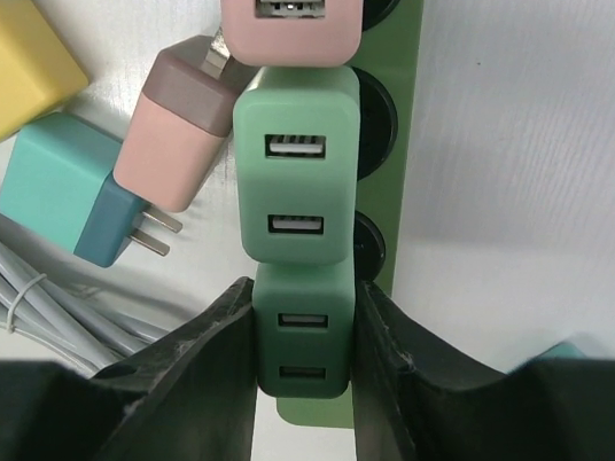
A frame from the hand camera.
Estimate the camera's range to the spot at pixel (x=508, y=242). Give it in m. approx. 0.184 m
What's the depth of the spot at pixel (x=216, y=80) in this frame, in m? approx. 0.122 m
What's the depth to the spot at pixel (x=188, y=250), in m? approx. 0.195 m
How far from the camera would you say the spot at pixel (x=111, y=107) is, in m? approx. 0.166 m
Determine whether the spot at pixel (x=44, y=226) is located at a distance greater than 0.1 m from the camera. Reply YES or NO. YES
How far does the camera sit from the spot at pixel (x=594, y=54), in m? approx. 0.148 m
